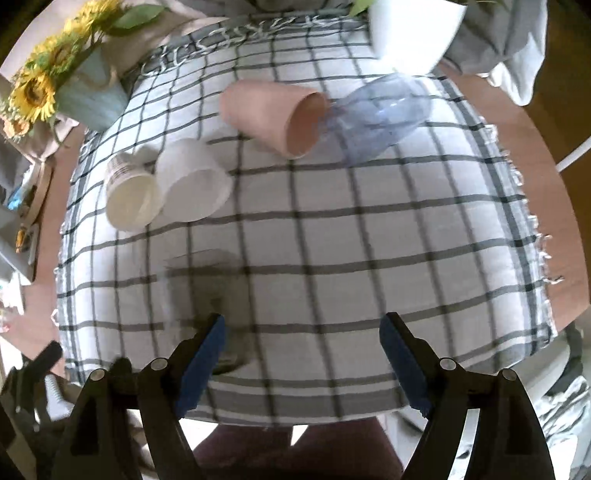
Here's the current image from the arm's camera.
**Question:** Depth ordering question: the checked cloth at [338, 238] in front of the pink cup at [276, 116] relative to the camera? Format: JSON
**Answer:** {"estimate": false}

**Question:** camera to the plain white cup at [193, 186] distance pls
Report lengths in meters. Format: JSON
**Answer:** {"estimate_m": 0.195}

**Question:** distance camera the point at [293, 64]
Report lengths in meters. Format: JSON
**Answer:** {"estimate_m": 0.296}

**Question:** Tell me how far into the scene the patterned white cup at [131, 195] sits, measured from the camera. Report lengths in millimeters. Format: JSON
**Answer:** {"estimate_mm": 206}

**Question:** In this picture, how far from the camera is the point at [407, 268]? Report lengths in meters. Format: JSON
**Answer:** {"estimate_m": 0.202}

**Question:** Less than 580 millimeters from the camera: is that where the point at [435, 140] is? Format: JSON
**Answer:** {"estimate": true}

